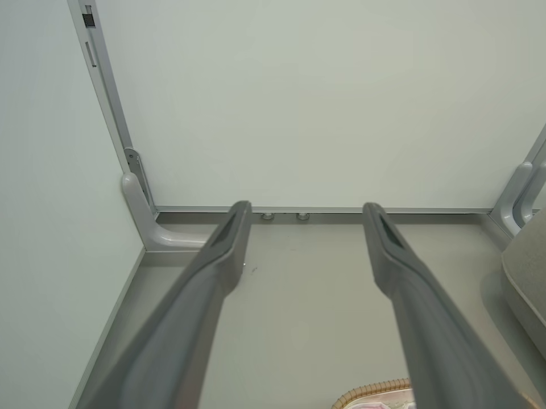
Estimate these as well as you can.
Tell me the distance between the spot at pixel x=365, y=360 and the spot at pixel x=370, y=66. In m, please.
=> 0.563
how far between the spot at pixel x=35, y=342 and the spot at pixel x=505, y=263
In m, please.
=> 0.779
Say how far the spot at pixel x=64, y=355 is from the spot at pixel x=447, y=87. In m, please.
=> 0.791
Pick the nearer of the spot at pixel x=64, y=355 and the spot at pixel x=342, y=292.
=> spot at pixel x=64, y=355
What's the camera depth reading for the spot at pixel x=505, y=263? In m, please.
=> 0.528
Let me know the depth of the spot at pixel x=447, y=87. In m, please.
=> 0.537
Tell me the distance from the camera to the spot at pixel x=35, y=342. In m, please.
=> 0.334
